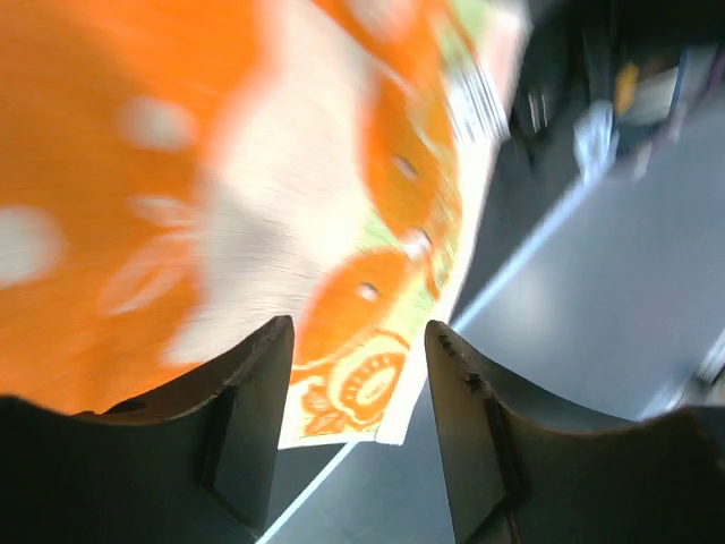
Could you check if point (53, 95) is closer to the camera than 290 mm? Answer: yes
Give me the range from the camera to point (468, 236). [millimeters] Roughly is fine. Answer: 251 mm
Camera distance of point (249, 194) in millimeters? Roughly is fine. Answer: 186 mm
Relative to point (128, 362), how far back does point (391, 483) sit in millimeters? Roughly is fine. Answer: 117 mm
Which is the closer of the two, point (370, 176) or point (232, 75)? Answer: point (232, 75)
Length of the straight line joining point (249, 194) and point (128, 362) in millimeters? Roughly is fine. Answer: 87 mm
